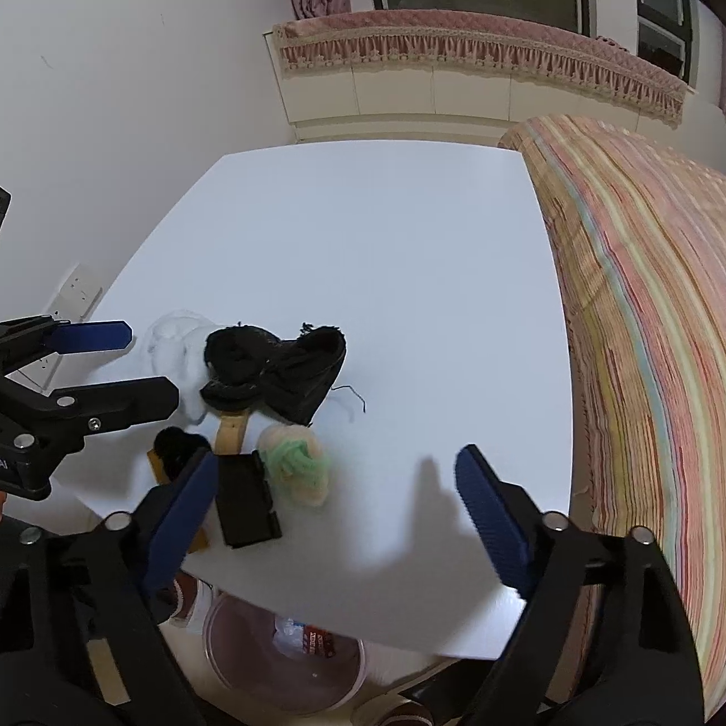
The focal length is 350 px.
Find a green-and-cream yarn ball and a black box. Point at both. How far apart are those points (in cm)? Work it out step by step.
Green-and-cream yarn ball: at (299, 467), depth ≈ 13.1 cm
Black box: at (246, 503), depth ≈ 13.4 cm
Offset in the image plane ≈ 3.0 cm
Depth offset = 13.4 - 13.1 = 0.3 cm
Straight-line distance = √(offset in the image plane² + depth offset²) = √(3.0² + 0.3²) = 3.0 cm
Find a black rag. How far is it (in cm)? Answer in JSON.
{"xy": [279, 363], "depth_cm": 13.8}
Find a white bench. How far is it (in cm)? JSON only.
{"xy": [390, 235], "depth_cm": 21.6}
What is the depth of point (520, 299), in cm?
17.3
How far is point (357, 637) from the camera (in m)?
0.104
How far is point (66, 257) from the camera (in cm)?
50.2
